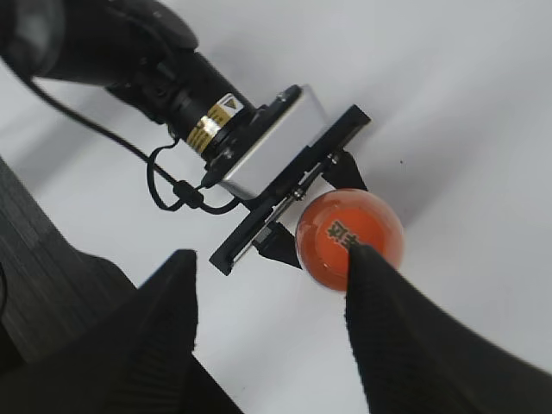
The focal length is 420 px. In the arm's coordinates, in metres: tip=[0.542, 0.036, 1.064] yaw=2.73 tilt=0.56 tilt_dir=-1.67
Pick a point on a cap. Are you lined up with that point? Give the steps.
Cap: at (347, 234)
Where the gripper would land: (304, 260)
Offset right in the image ≈ 0.020 m
Offset up in the image ≈ 0.013 m
Image right, in the arm's axes = (cos(yaw), sin(yaw)) = (cos(2.73), sin(2.73)) = (-0.916, 0.400)
Image up, in the arm's axes = (-sin(yaw), cos(yaw)) = (-0.400, -0.916)
Move = offset right × image right + offset up × image up = 0.020 × (-0.916, 0.400) + 0.013 × (-0.400, -0.916) = (-0.024, -0.004) m
New position = tip + move = (0.542, 0.036) + (-0.024, -0.004) = (0.518, 0.032) m
Length of the move = √((-0.024)² + (-0.004)²) = 0.024 m
Lined up (within 0.02 m)? 0.024 ≥ 0.02, so no
